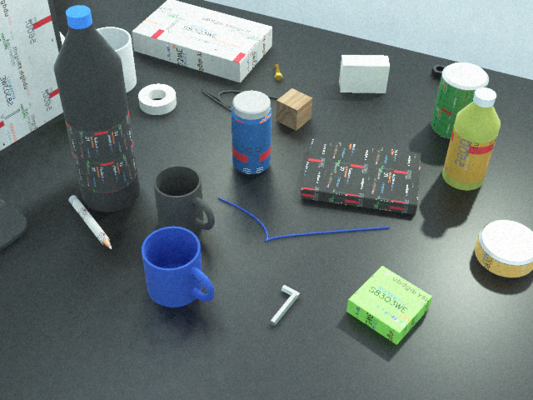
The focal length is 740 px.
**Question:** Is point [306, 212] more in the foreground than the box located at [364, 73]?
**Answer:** Yes

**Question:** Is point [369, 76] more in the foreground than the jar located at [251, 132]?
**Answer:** No

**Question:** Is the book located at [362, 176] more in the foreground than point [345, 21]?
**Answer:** Yes

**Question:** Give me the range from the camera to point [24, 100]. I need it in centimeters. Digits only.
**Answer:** 106.3

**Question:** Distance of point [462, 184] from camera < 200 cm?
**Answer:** Yes

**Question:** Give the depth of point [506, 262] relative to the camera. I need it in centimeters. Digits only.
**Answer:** 100.6

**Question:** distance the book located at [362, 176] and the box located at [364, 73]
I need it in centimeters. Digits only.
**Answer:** 24.2

